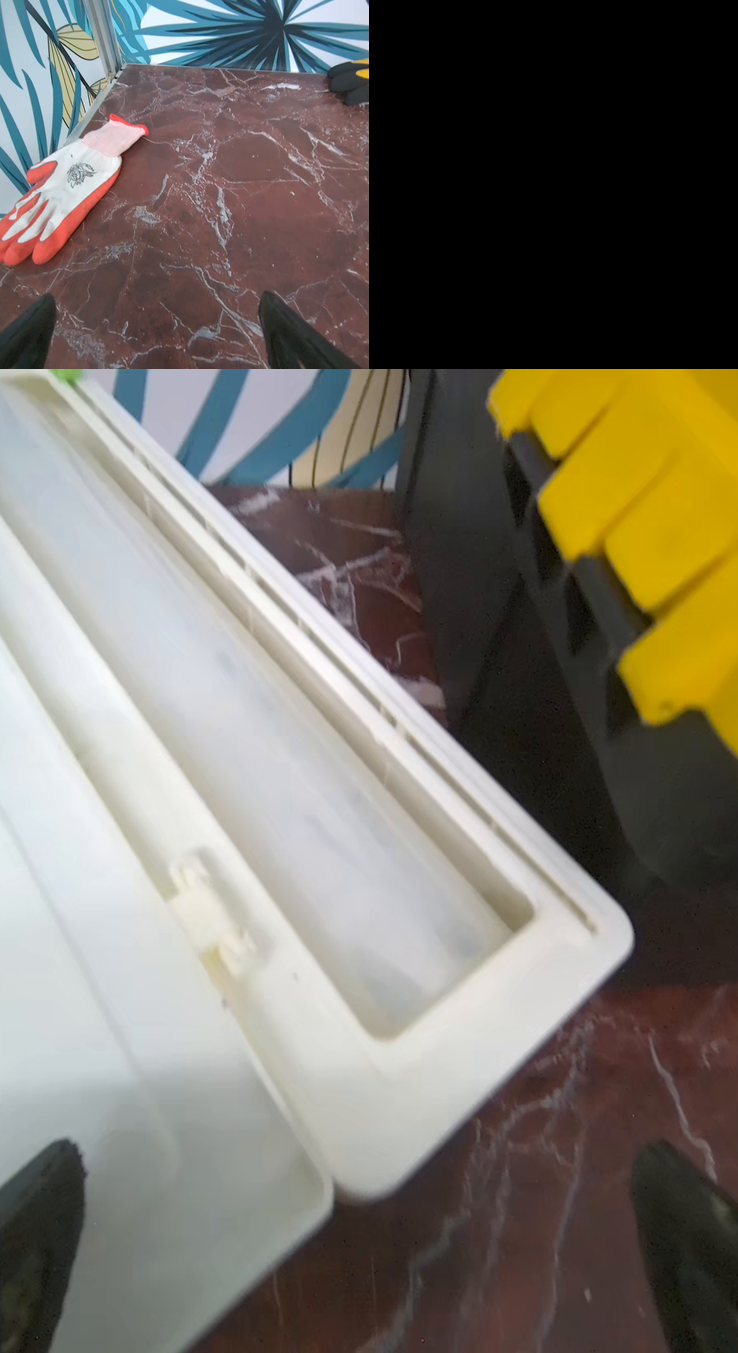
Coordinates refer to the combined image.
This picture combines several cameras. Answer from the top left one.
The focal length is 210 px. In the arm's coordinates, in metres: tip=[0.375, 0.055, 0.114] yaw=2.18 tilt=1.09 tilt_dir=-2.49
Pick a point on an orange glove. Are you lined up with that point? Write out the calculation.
Orange glove: at (66, 188)
Going straight down, the gripper lands at: (164, 320)
Gap right in the picture ≈ -0.114 m
Gap up in the picture ≈ 0.126 m
Picture right, in the arm's axes = (cos(yaw), sin(yaw)) = (cos(2.18), sin(2.18)) = (-0.572, 0.820)
Picture up, in the arm's axes = (-sin(yaw), cos(yaw)) = (-0.820, -0.572)
Move = gap right * picture right + gap up * picture up = -0.114 * (-0.572, 0.820) + 0.126 * (-0.820, -0.572) = (-0.038, -0.166) m
New position = tip + move = (0.375, 0.055) + (-0.038, -0.166) = (0.337, -0.111) m
Length of the move = sqrt((-0.038)^2 + (-0.166)^2) = 0.170 m
Lined up (within 0.02 m)? 0.170 >= 0.02, so no
